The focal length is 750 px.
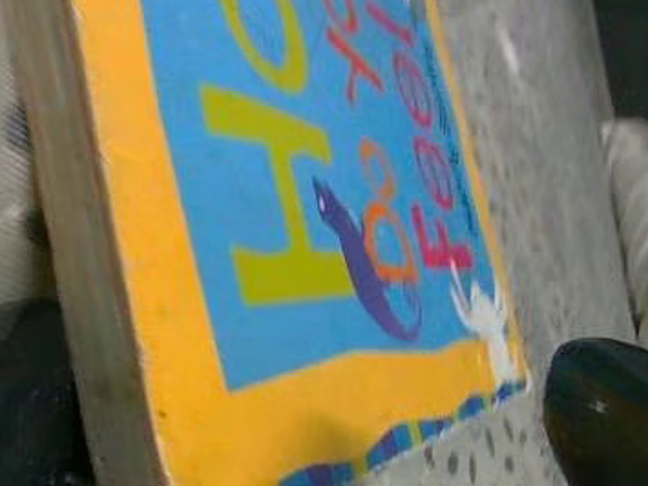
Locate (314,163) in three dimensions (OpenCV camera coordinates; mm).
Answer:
(-2, -14, 136)

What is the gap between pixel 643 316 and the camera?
0.90 metres

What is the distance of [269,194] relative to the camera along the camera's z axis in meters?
0.12

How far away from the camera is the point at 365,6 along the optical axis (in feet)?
0.62

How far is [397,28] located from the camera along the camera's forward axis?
0.21 meters

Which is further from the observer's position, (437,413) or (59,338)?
(437,413)

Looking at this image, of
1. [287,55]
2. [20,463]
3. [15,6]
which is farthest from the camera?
[287,55]

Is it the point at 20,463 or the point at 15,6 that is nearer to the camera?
the point at 20,463

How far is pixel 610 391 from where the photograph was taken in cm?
8.9

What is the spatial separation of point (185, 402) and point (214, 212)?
1.14 inches

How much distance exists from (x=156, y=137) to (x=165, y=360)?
31mm

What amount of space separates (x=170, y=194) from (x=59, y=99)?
18 millimetres

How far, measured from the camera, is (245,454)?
3.66 inches

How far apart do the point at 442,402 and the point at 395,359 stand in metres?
0.02

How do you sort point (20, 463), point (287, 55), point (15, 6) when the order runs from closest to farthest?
point (20, 463) → point (15, 6) → point (287, 55)

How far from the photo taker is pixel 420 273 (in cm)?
16.8

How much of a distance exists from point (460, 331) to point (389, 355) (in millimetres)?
46

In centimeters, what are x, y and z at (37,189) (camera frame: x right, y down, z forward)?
(-3.8, -0.7, 9.6)

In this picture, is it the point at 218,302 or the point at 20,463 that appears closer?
the point at 20,463

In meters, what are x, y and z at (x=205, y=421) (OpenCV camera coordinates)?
(-0.014, 0.022, 0.088)

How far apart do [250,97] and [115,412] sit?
0.06 meters

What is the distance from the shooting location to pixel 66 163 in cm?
9.1

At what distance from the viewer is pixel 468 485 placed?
0.23m
